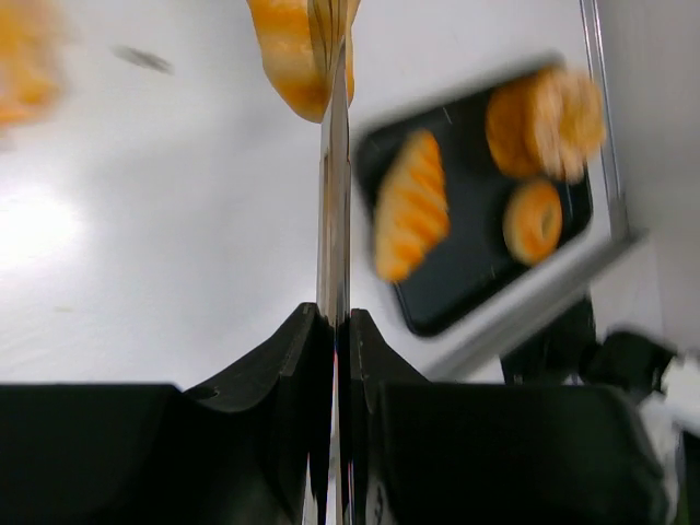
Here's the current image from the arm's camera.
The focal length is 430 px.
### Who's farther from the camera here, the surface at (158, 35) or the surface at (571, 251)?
the surface at (571, 251)

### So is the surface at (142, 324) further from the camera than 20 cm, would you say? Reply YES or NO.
YES

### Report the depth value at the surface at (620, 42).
62.8 cm

